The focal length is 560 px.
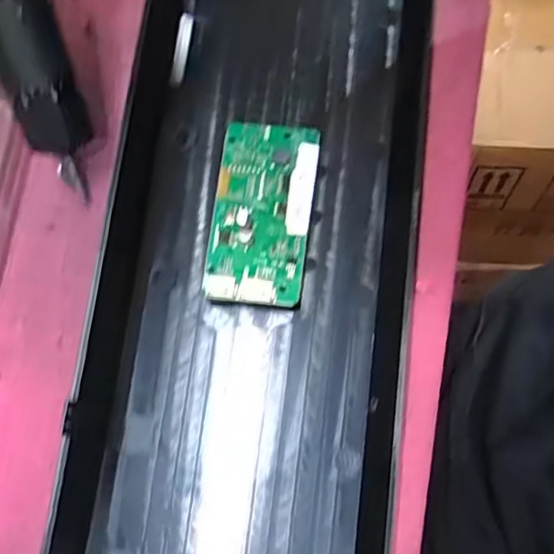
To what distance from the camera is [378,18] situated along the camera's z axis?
334 millimetres

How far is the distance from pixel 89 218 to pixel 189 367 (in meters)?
0.101

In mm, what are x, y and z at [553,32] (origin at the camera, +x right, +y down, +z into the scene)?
(288, -244, 636)

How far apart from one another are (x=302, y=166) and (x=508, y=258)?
0.604 metres

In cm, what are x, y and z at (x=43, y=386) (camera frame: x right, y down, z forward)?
(-11.7, 5.7, 27.9)

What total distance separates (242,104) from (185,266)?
9.4 centimetres

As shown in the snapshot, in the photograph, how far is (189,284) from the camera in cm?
28.8

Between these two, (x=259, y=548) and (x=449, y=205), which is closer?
(x=259, y=548)

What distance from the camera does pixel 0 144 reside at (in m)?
0.304

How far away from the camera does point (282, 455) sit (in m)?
0.251

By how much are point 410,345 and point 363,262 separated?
48mm

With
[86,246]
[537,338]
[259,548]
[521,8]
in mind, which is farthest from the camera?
[521,8]

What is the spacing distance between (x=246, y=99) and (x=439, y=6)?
0.121 m

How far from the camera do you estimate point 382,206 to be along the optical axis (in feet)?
0.977

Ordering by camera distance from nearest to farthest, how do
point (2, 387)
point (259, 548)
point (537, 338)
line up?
point (259, 548) → point (2, 387) → point (537, 338)

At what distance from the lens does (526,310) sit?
43.5 centimetres

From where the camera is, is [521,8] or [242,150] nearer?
[242,150]

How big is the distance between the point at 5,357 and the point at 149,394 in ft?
0.254

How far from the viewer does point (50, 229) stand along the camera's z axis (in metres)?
0.311

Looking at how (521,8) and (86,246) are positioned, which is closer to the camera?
(86,246)

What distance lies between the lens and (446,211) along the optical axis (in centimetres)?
29.8

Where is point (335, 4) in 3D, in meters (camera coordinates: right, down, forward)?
(0.036, -0.157, 0.373)

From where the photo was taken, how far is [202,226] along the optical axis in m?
0.299
